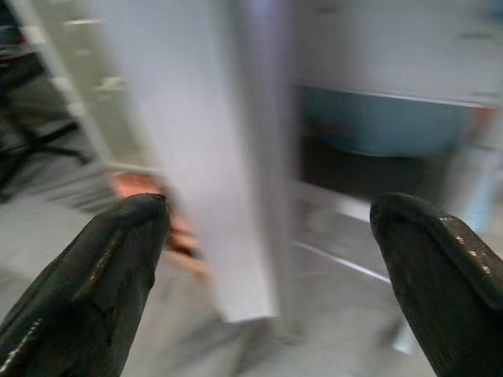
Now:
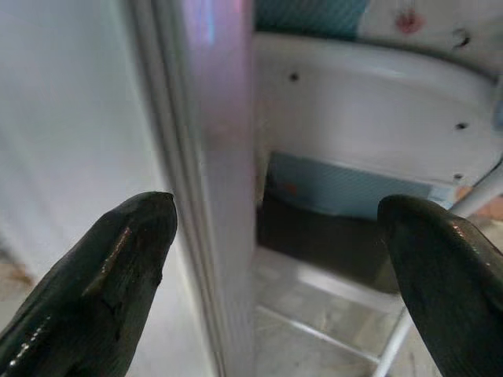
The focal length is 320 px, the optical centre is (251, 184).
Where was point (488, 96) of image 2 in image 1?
out of view
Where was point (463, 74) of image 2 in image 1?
out of view
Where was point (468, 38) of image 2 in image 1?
out of view
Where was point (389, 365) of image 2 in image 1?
hidden
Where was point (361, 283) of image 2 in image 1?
hidden
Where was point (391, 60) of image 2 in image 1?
out of view
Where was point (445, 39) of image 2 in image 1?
out of view
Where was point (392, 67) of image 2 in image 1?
out of view
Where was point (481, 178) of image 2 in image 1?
out of view
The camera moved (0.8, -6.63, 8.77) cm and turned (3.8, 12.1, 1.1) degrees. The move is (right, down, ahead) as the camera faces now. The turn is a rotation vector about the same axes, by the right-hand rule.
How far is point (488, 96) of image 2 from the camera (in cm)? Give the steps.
Match in image 1: out of view, so can't triangulate
Estimated depth ≈ 24.2 cm
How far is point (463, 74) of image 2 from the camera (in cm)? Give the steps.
Match in image 1: out of view, so can't triangulate
Estimated depth ≈ 24.1 cm
